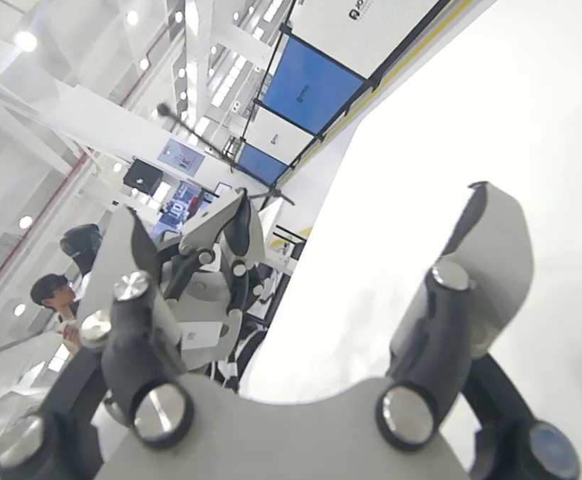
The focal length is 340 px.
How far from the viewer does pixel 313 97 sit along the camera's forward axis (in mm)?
3503

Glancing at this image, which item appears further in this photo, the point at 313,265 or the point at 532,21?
the point at 313,265

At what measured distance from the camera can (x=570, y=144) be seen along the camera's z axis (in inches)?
7.92

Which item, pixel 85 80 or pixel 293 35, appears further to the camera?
pixel 85 80

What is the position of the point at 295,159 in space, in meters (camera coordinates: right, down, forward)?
(0.128, -1.309, 4.921)

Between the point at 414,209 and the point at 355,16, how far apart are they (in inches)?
108.98

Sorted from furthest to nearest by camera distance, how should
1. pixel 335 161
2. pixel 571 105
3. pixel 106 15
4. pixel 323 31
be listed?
pixel 106 15 > pixel 335 161 > pixel 323 31 > pixel 571 105

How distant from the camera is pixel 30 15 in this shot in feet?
12.535

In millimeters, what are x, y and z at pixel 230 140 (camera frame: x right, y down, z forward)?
(-1097, -1955, 5935)

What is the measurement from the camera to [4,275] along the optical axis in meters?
6.029

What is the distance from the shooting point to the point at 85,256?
1704 millimetres

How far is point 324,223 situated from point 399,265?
285mm

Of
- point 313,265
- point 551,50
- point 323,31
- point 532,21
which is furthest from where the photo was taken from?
point 323,31

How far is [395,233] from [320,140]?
4.013 metres

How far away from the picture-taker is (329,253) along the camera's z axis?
51.5cm

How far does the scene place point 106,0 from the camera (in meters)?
4.776

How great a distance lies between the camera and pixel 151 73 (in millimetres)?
6161

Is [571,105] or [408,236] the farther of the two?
[408,236]

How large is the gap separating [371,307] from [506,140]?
198 mm

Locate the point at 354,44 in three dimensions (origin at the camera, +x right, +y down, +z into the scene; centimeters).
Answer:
(59.1, -176.8, 263.7)

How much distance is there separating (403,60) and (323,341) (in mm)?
2844

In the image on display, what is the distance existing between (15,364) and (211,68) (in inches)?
279.65

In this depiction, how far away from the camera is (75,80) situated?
16.905ft
